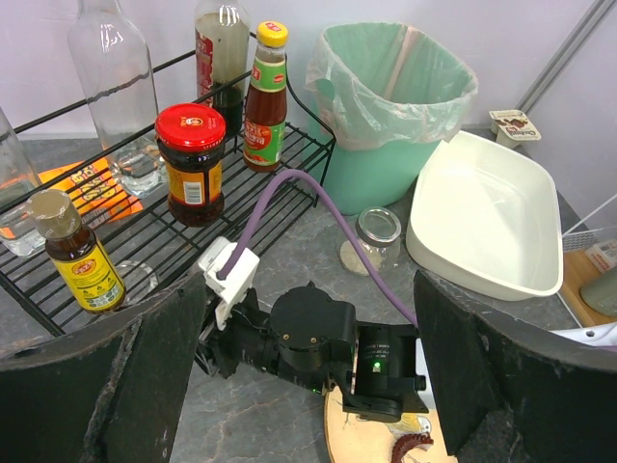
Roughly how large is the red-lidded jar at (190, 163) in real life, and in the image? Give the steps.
True size ~ 14.0 cm
Opposite edges: (190, 103), (190, 226)
Size in the image = 226 - 103 = 123 px
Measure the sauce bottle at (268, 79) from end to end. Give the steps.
True size ~ 18.9 cm
Opposite edges: (261, 171), (273, 21)
Size in the image = sqrt((273 - 261)**2 + (171 - 21)**2) = 150 px
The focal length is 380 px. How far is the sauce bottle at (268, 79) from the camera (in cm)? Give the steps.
Distance from the camera = focal length * true size / size in the image = 380 * 18.9 / 150 = 47.9 cm
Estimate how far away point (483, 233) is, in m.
0.75
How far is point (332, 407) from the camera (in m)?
0.49
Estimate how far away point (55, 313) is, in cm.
49.1
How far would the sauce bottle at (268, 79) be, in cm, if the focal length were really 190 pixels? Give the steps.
Distance from the camera = focal length * true size / size in the image = 190 * 18.9 / 150 = 23.9 cm
